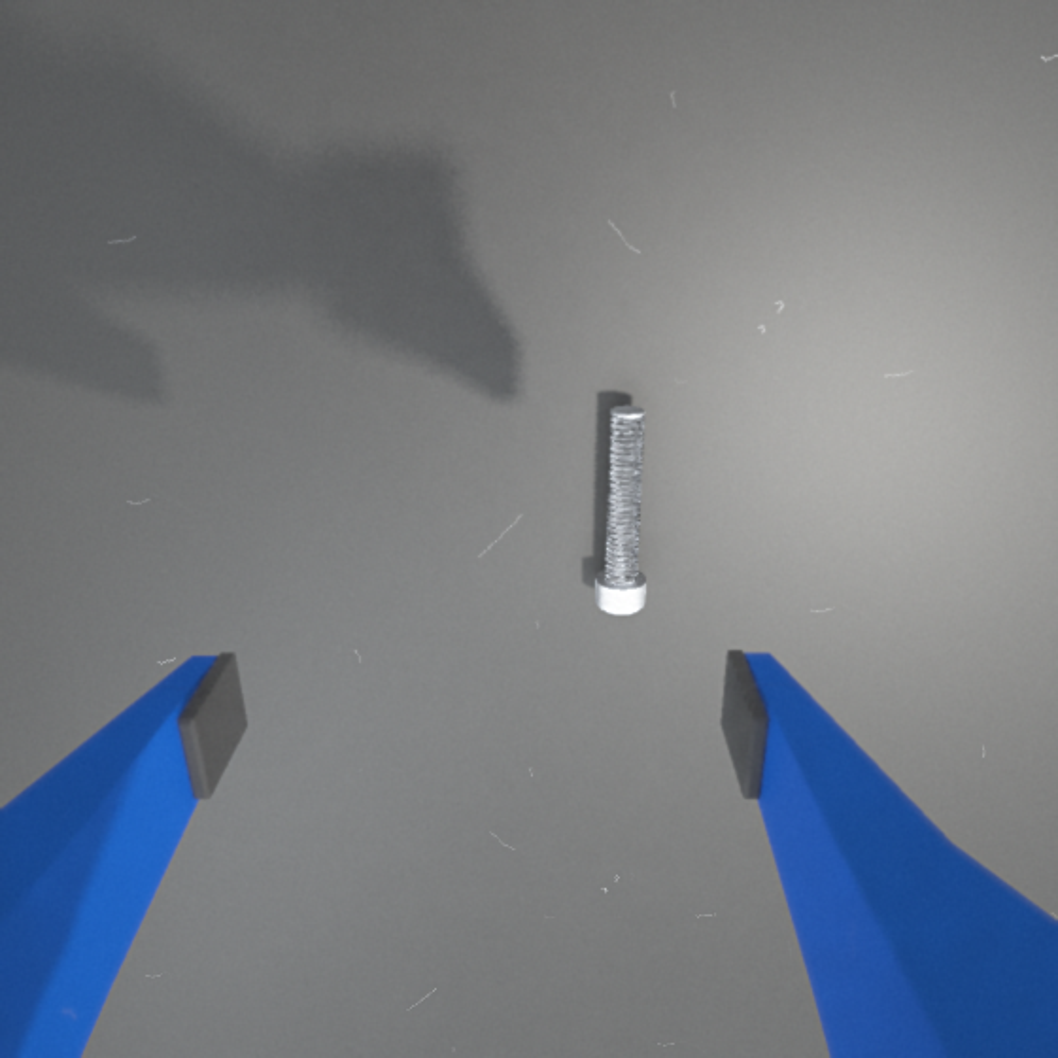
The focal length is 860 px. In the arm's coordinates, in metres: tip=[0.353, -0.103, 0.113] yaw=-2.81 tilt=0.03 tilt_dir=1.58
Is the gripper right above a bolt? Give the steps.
Bolt: pixel (624, 516)
Spot straight below the gripper: (508, 473)
Gap right in the picture: about 0.027 m
Gap up in the picture: about -0.007 m
Picture right, in the arm's axes = (cos(yaw), sin(yaw)) = (cos(-2.81), sin(-2.81)) = (-0.946, -0.326)
Picture up, in the arm's axes = (-sin(yaw), cos(yaw)) = (0.326, -0.946)
Move = gap right * picture right + gap up * picture up = 0.027 * (-0.946, -0.326) + (-0.007) * (0.326, -0.946) = (-0.028, -0.002) m
New position = tip + move = (0.353, -0.103) + (-0.028, -0.002) = (0.325, -0.105) m
Length of the move = sqrt((-0.028)^2 + (-0.002)^2) = 0.028 m
Lined up (within 0.02 m)? 0.028 >= 0.02, so no
